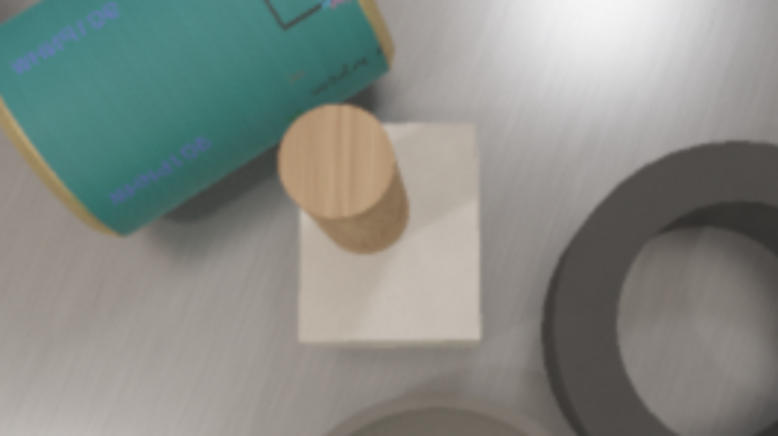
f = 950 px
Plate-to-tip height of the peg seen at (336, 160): 6.4cm
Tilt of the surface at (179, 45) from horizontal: 18 deg
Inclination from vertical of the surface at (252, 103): 31 deg
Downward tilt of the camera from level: 79 deg
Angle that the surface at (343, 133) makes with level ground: 0 deg
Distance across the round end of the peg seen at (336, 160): 2.7cm
